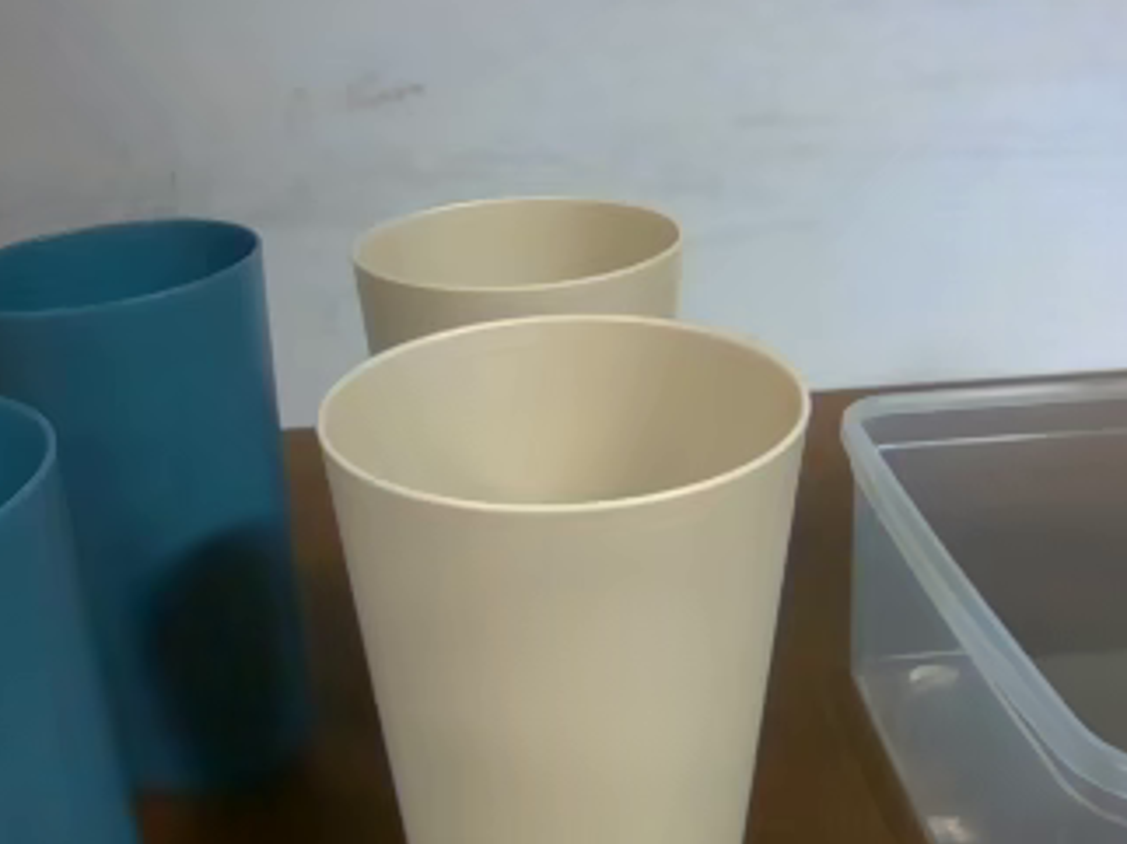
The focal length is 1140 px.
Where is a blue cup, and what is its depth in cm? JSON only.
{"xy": [110, 316], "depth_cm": 28.3}
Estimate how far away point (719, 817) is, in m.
0.223
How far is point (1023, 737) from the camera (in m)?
0.242
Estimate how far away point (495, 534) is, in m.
0.177
